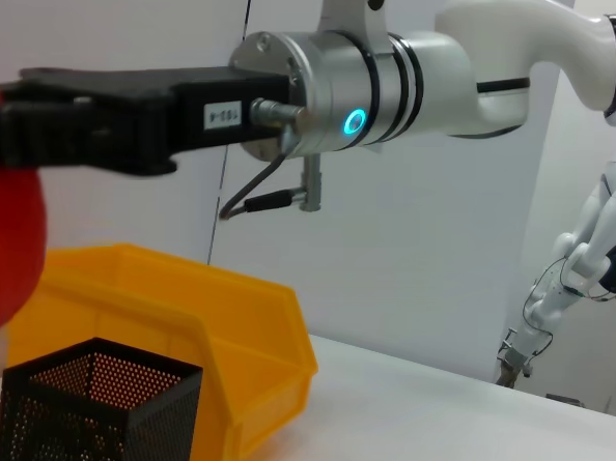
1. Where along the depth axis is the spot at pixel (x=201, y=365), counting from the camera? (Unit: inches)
approx. 16 in
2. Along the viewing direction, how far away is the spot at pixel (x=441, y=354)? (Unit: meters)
approx. 0.81 m
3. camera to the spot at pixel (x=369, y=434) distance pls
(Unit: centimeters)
approx. 56 cm
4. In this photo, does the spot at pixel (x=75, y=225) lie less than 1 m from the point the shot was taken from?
yes
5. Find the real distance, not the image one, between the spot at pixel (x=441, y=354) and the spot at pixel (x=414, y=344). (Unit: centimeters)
approx. 4 cm
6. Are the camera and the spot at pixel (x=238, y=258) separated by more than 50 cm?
yes
